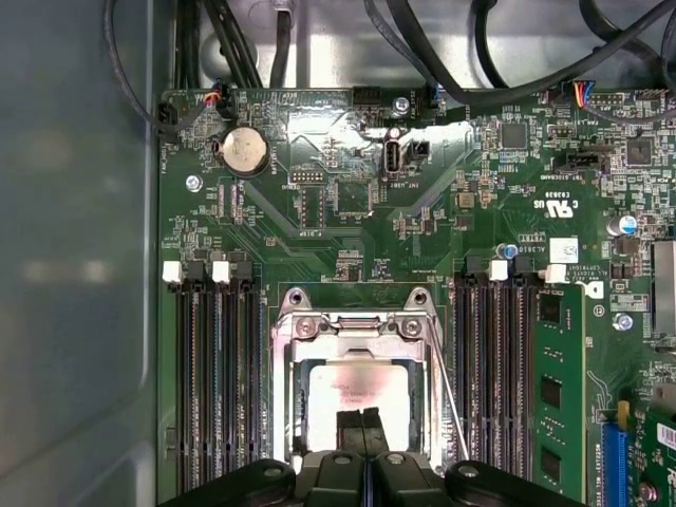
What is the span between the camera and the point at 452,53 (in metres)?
0.206

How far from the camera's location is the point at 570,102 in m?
0.192

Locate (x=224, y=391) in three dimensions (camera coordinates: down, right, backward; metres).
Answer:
(0.059, -0.050, -0.186)

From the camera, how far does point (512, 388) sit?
184 mm

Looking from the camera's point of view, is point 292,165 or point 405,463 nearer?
point 405,463

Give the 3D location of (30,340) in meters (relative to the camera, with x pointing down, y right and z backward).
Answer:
(0.023, -0.084, -0.114)

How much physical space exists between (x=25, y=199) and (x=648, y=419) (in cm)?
23.1

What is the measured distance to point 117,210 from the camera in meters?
0.161

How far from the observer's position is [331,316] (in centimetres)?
18.4

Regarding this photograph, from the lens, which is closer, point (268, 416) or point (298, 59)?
point (268, 416)

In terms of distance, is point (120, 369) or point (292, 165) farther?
point (292, 165)

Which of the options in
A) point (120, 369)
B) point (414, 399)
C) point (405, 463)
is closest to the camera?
point (405, 463)

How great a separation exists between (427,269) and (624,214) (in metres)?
0.095

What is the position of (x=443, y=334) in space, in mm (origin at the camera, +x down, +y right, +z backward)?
(34, 48, -188)

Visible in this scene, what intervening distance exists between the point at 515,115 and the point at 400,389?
0.135 meters

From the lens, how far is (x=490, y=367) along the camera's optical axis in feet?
0.609

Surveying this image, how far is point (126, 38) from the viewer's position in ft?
0.543

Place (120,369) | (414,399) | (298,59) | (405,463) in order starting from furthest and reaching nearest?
(298,59), (414,399), (120,369), (405,463)

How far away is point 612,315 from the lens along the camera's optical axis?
19.0cm

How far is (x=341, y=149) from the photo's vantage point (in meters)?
0.191

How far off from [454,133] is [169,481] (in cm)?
20.3

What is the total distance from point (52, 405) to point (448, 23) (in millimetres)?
228

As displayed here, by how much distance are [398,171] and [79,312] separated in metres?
0.130
